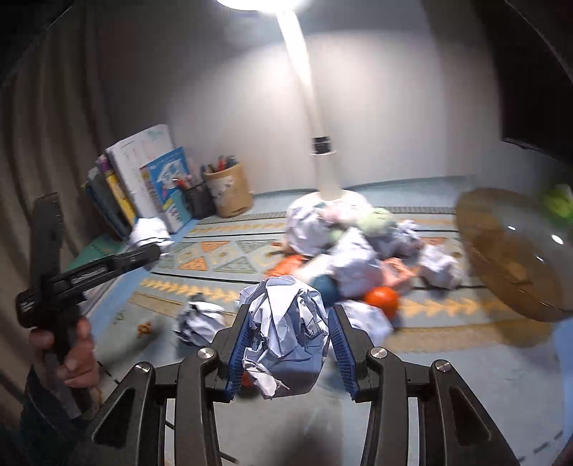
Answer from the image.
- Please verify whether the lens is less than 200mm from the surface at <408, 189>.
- no
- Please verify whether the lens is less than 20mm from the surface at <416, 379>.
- no
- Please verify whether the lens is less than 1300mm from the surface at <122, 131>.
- yes
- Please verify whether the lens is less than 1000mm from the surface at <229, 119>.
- yes
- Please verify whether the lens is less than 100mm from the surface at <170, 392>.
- yes
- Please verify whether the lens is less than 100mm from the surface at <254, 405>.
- no
